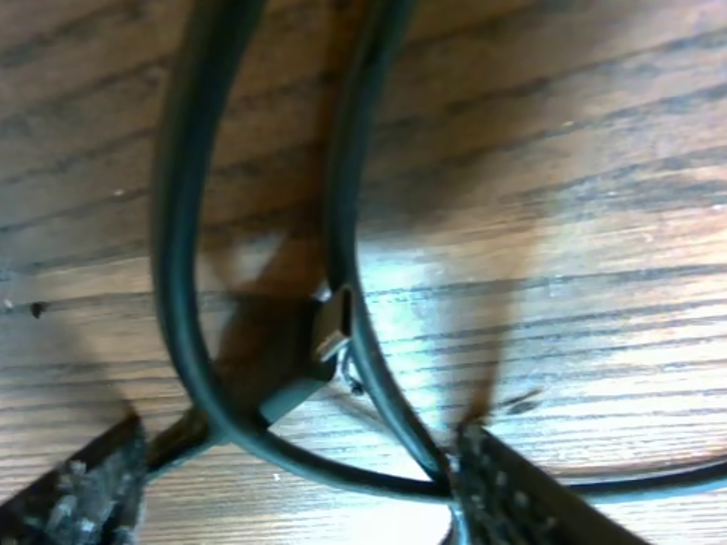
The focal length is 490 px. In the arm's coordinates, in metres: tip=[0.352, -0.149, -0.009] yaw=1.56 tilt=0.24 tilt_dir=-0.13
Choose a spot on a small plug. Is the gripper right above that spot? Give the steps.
Small plug: at (327, 327)
Spot straight below the gripper: (301, 447)
Error right in the image ≈ 0.004 m
Error up in the image ≈ 0.036 m
Image right, in the arm's axes = (cos(yaw), sin(yaw)) = (cos(1.56), sin(1.56)) = (0.011, 1.000)
Image up, in the arm's axes = (-sin(yaw), cos(yaw)) = (-1.000, 0.011)
Move = error right × image right + error up × image up = 0.004 × (0.011, 1.000) + 0.036 × (-1.000, 0.011) = (-0.036, 0.004) m
New position = tip + move = (0.352, -0.149) + (-0.036, 0.004) = (0.316, -0.145) m
Distance to move = √((-0.036)² + 0.004²) = 0.036 m
Lined up (within 0.02 m)? 0.036 ≥ 0.02, so no
